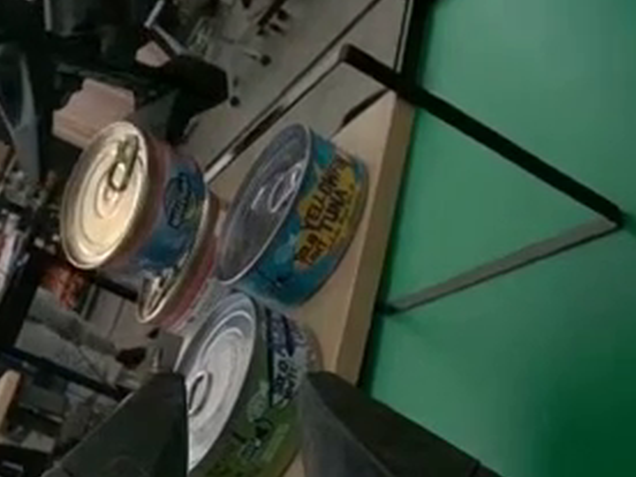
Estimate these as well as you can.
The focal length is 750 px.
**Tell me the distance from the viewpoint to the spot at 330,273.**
The spot at 330,273 has a depth from the camera of 336mm.

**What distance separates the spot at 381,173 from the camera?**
The depth of the spot at 381,173 is 346mm.

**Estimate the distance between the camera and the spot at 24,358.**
Looking through the camera, the spot at 24,358 is about 2961mm away.

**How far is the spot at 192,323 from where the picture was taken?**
The spot at 192,323 appears at a camera distance of 398mm.

